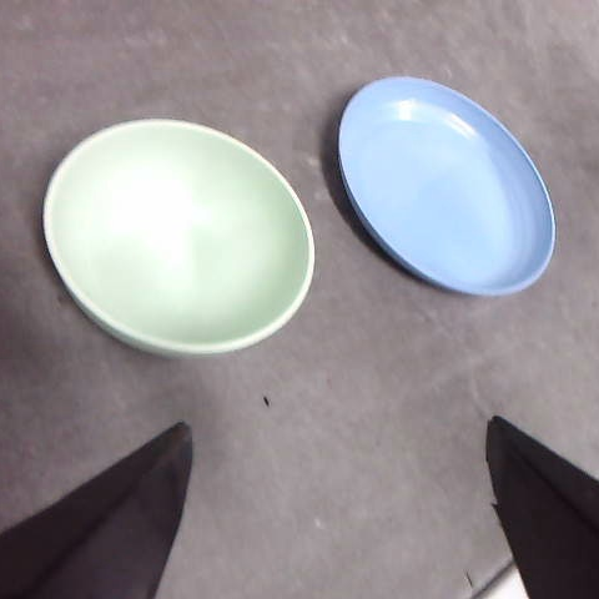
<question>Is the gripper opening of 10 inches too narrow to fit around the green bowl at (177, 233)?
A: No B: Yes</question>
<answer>A</answer>
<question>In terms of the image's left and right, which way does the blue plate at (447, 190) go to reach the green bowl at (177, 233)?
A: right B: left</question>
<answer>B</answer>
